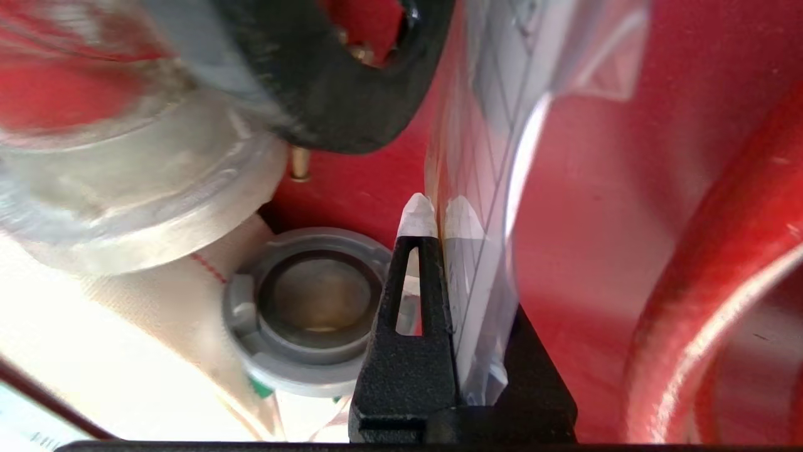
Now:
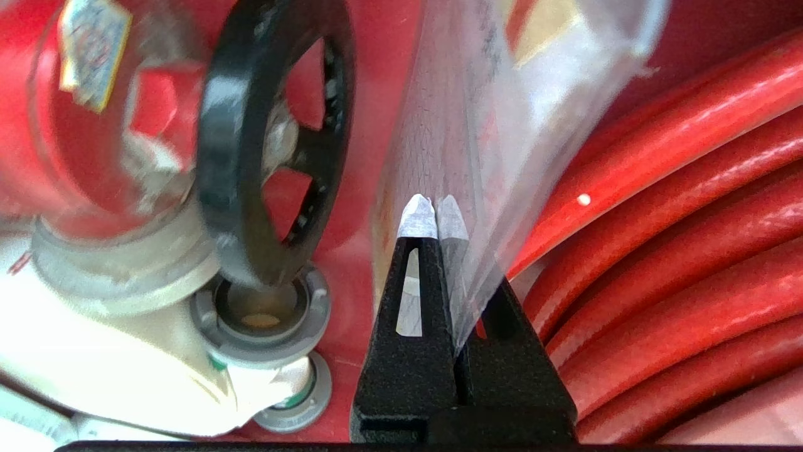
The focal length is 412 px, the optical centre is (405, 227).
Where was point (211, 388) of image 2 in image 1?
[251, 421]
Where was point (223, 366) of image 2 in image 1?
[269, 392]
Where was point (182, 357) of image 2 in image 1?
[209, 370]
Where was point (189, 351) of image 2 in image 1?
[220, 363]
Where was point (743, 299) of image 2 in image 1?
out of view
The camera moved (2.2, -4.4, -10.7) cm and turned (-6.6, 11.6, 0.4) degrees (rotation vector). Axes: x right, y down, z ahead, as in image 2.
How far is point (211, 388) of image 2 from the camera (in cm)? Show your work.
In image 1: (251, 421)
Lens distortion: small
With the camera's turn undone = (251, 421) rotated by (6.6, -11.6, -0.4) degrees = (159, 383)
Shift in x = 159 - 211 = -52 px
Pixels from centre = 159 - 405 = -246 px
Depth = (focal length * move right - pixels from centre * move ahead) / shift = (412 * 2.2 - (-246) * (-10.7)) / (-52) = (906.4 - 2632.2) / (-52) = -1725.8 / (-52) = 33.2 cm
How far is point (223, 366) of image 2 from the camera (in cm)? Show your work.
In image 1: (269, 392)
Lens distortion: small
With the camera's turn undone = (269, 392) rotated by (6.6, -11.6, -0.4) degrees = (177, 353)
Shift in x = 177 - 223 = -46 px
Pixels from centre = 177 - 405 = -228 px
Depth = (focal length * move right - pixels from centre * move ahead) / shift = (412 * 2.2 - (-228) * (-10.7)) / (-46) = (906.4 - 2439.6) / (-46) = -1533.2 / (-46) = 33.3 cm
